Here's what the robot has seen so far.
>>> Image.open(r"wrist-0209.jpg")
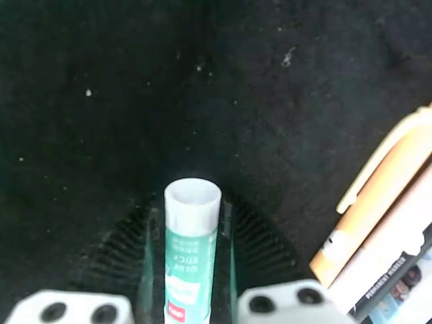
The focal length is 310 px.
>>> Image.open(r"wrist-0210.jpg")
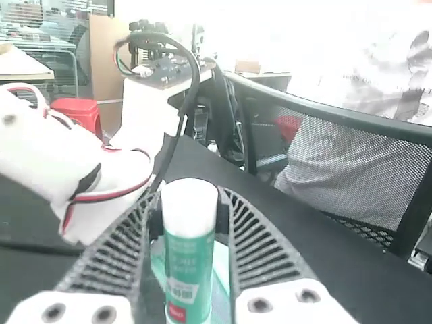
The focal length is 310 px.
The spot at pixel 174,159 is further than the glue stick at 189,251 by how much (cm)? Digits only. 54.4
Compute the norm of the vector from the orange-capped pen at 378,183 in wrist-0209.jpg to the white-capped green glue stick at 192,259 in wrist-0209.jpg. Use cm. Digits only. 7.5
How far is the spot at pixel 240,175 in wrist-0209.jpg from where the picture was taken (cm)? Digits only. 11.8
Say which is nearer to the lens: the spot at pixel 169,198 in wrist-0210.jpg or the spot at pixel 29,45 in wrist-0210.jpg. spot at pixel 169,198 in wrist-0210.jpg
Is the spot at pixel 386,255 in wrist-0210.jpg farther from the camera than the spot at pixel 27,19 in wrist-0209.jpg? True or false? true
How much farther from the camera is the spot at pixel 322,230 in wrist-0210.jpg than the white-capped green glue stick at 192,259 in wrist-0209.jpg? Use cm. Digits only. 38.0
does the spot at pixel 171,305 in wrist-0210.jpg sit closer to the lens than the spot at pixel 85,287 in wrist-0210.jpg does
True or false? false
